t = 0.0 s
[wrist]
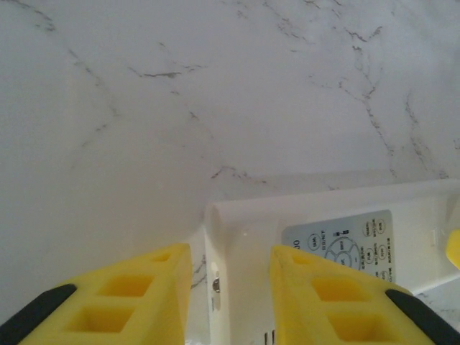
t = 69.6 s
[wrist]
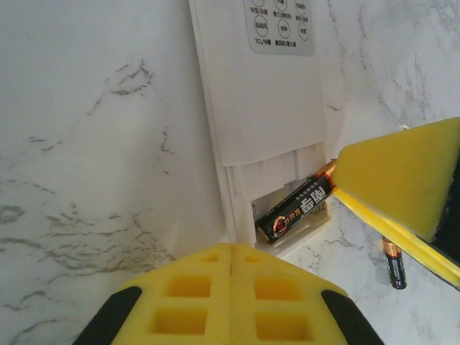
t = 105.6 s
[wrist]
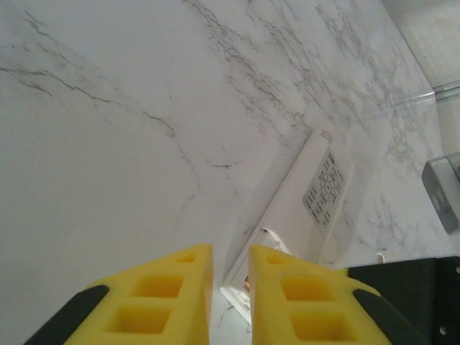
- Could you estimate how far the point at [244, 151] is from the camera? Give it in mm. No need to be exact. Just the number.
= 171
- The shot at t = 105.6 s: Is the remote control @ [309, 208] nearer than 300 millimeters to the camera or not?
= Yes
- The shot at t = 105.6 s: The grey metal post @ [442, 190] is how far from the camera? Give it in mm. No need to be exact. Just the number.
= 170
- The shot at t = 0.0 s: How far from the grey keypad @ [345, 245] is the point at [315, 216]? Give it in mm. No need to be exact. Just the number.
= 20
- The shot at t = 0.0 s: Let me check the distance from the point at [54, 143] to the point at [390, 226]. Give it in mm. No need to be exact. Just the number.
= 134
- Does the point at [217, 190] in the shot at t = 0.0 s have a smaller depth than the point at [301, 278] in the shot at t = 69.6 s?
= No
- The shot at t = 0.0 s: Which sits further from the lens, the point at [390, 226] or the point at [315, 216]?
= point at [390, 226]
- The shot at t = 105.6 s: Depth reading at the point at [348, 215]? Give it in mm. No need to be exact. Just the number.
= 256
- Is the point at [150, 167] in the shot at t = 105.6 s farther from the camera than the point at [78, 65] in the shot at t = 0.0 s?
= Yes
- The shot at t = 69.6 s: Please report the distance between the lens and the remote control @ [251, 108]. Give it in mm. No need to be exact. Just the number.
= 90
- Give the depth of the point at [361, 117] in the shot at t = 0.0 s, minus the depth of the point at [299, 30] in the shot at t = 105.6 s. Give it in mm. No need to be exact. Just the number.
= -99
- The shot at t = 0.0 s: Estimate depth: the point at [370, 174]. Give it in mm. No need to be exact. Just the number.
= 146
